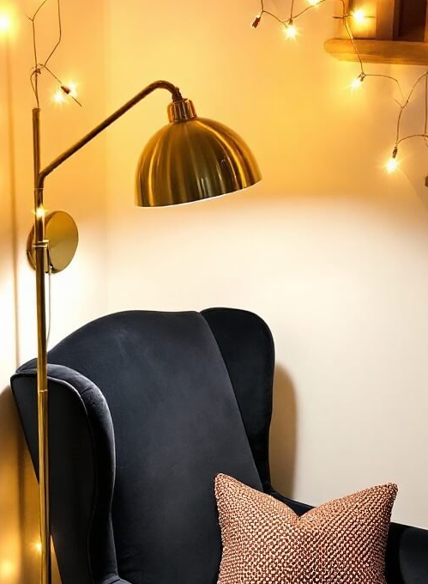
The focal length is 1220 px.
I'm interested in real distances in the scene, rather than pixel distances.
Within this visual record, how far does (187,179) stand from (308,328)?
0.85 metres

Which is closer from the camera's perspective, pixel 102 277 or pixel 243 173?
pixel 243 173

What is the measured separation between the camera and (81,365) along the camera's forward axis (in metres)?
2.49

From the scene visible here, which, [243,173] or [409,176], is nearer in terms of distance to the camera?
[243,173]

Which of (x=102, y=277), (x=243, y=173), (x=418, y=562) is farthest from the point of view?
(x=102, y=277)

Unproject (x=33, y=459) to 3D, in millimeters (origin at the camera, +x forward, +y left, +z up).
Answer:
(2463, 370, -340)

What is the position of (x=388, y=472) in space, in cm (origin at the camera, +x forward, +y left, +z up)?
(287, -42, -43)

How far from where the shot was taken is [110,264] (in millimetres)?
3058

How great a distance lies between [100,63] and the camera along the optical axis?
292 cm

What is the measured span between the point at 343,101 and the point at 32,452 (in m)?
1.05

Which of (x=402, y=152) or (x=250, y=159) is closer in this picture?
(x=250, y=159)

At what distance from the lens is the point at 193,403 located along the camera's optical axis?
2.65m

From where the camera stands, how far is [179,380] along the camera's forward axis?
2640 millimetres

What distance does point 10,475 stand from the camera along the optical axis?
256 cm

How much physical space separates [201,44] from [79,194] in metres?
0.45

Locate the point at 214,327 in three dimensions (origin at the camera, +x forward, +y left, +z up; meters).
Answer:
(2.86, 0.00, -0.08)

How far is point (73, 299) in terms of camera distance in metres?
2.87

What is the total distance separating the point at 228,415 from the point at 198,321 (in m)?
0.23

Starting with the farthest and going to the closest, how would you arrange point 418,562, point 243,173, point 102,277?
1. point 102,277
2. point 418,562
3. point 243,173

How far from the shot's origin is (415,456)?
112 inches

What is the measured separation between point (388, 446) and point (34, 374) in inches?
36.1

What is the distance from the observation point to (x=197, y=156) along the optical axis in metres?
2.14

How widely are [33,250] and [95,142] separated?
65 centimetres
